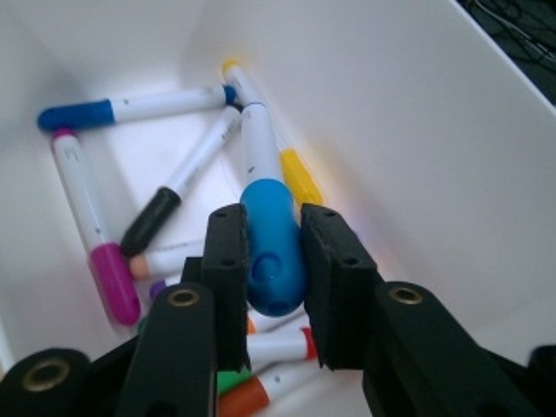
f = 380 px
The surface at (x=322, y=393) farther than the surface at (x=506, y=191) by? 48 mm, approximately.
